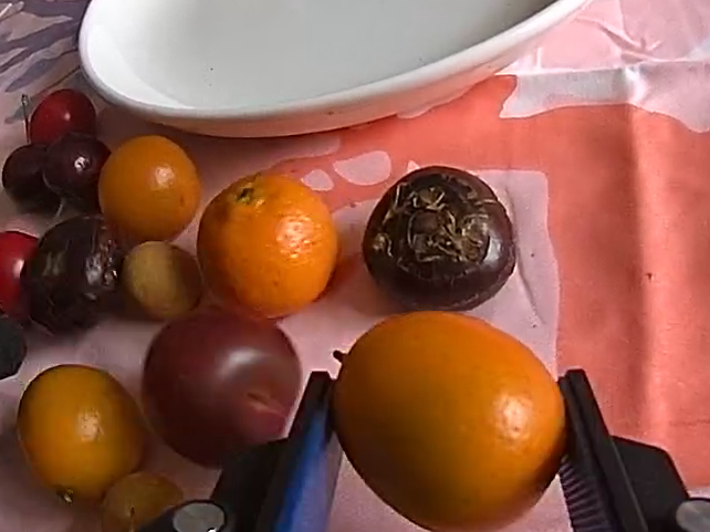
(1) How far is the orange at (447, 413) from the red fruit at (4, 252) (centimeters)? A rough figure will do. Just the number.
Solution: 18
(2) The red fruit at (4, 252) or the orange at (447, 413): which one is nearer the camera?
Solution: orange
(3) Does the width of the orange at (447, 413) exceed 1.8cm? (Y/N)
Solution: Y
